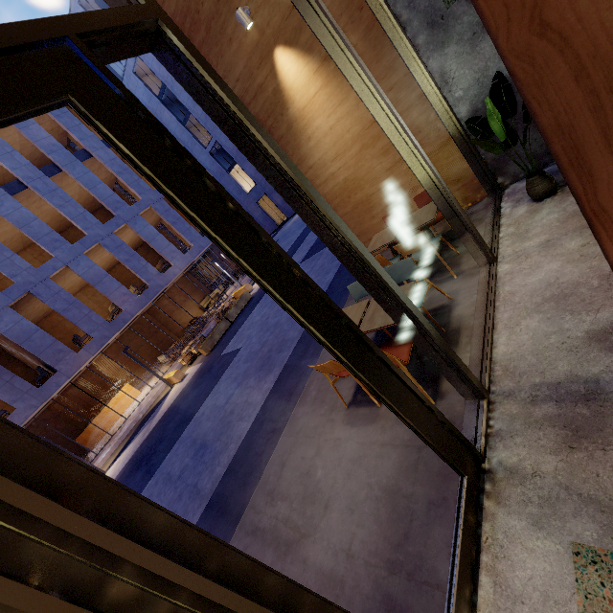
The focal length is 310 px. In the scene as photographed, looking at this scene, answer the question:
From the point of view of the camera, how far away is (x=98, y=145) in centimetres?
1811

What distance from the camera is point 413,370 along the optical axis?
367 cm

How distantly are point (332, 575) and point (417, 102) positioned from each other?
608 cm

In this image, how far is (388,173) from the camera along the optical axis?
5.73m

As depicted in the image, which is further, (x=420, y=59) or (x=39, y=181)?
(x=39, y=181)

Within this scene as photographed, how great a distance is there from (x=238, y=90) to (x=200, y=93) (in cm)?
492

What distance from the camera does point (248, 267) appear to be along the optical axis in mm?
1576

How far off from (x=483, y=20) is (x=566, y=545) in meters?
2.71

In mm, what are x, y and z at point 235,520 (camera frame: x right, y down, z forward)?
(-1098, 3293, 4715)

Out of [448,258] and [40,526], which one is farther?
[448,258]

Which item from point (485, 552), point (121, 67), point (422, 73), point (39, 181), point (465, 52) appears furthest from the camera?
point (121, 67)

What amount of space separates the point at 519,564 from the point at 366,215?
19.2ft

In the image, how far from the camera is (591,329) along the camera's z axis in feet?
8.35

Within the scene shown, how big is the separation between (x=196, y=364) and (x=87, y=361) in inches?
212

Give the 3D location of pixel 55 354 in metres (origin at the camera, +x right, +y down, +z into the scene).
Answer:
(-11.68, 2.25, 14.23)

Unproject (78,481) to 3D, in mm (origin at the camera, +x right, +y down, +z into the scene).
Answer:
(-710, 543, 953)

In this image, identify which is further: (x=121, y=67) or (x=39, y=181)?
(x=121, y=67)

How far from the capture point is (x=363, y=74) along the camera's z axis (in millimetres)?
3086

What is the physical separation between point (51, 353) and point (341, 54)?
674 inches

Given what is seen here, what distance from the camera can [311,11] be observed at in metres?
2.91

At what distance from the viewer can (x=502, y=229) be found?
4367 millimetres

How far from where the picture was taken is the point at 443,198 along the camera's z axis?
3611mm

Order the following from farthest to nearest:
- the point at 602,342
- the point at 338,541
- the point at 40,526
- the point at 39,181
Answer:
the point at 39,181 → the point at 338,541 → the point at 602,342 → the point at 40,526
